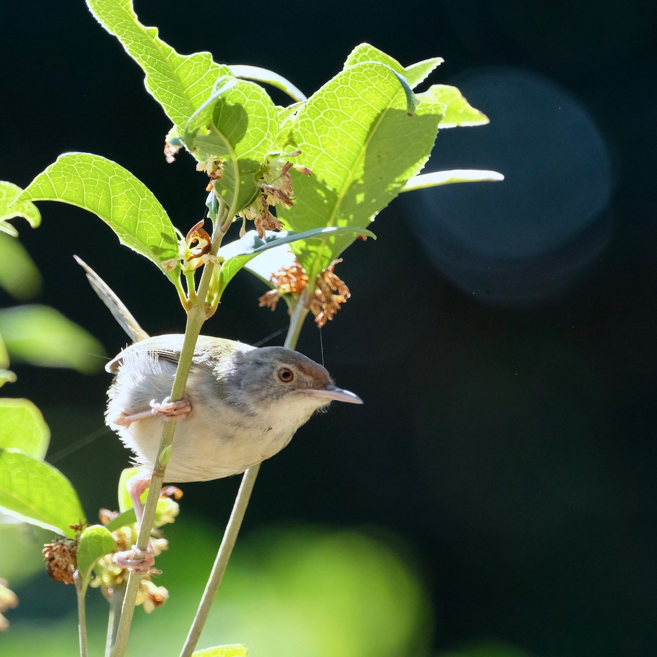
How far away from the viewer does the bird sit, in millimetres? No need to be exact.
about 376 mm
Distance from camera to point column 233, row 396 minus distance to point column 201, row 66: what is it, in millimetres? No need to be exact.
about 130 mm
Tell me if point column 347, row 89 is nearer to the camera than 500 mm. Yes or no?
yes
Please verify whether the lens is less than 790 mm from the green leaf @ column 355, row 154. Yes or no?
yes
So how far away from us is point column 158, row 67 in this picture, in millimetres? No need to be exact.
about 264 mm
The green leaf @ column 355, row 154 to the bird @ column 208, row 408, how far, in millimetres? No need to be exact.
about 109 mm
